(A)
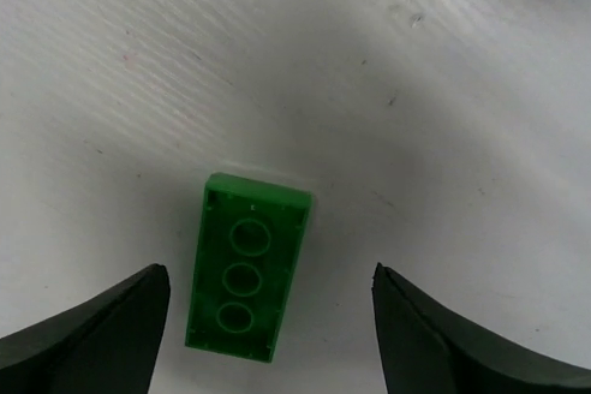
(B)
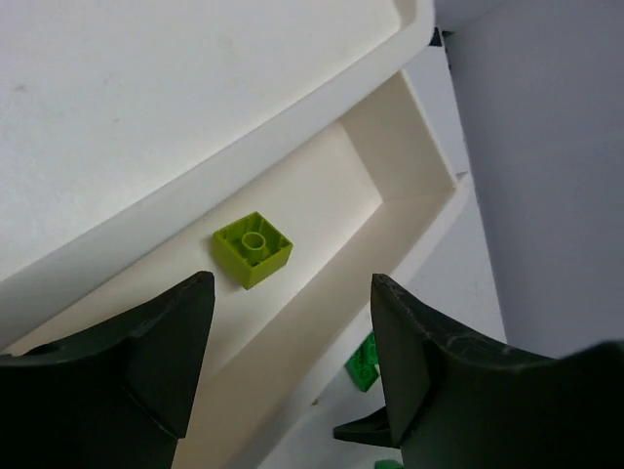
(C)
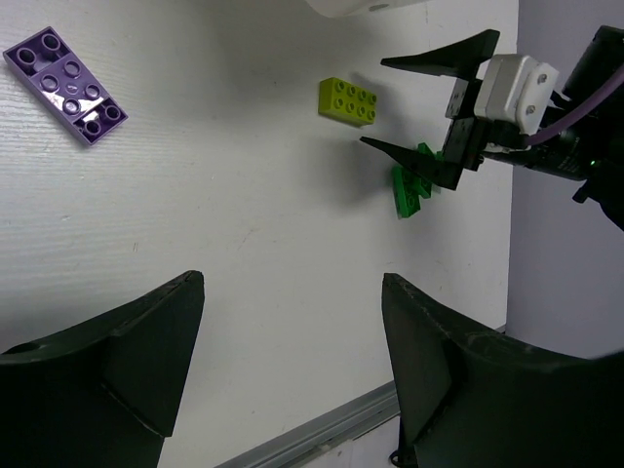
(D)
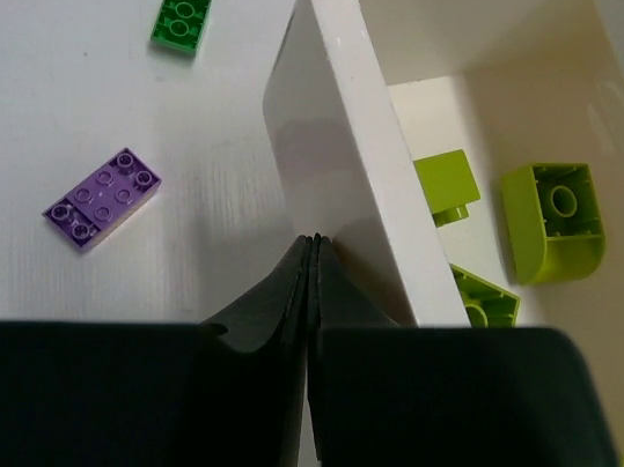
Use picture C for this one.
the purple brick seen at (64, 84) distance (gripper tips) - 19.5 cm
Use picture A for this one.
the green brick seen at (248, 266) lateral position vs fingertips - 0.7 cm to the left
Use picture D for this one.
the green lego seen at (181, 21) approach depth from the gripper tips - 21.9 cm
